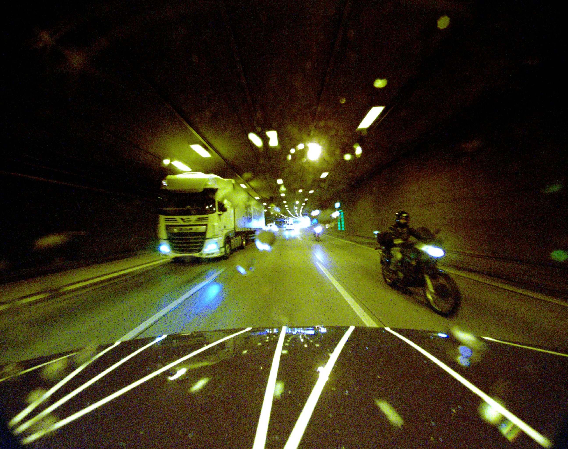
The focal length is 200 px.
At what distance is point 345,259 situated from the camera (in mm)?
8830

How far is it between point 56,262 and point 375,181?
1750cm

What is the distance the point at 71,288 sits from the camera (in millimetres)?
5796

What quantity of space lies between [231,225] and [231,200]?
1.27 meters

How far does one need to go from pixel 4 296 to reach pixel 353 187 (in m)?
19.5

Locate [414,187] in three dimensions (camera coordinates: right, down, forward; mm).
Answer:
(6324, -1931, 9717)

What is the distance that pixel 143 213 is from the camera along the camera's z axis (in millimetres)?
13621

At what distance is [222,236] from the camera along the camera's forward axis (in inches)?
344

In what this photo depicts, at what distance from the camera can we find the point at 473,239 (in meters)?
6.84

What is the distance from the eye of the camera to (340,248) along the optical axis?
12.8 metres

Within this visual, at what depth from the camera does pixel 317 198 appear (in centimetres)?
3005

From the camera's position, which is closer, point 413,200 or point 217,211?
point 217,211

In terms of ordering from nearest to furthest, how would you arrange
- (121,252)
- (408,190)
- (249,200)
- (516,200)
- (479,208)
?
1. (516,200)
2. (479,208)
3. (408,190)
4. (121,252)
5. (249,200)

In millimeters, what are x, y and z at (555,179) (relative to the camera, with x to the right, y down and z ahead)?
(6347, -1113, 4679)

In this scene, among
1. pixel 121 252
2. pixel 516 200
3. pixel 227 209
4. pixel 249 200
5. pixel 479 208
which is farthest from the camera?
pixel 249 200

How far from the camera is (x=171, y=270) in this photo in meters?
7.69

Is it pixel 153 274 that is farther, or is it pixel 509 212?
pixel 153 274

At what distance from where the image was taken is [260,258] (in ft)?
33.0

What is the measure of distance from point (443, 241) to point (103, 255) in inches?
640

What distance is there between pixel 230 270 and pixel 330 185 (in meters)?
14.8

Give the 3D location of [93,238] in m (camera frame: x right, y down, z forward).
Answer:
(-9.63, 0.60, 10.02)

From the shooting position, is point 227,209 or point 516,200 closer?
point 516,200

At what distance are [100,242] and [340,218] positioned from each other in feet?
71.6
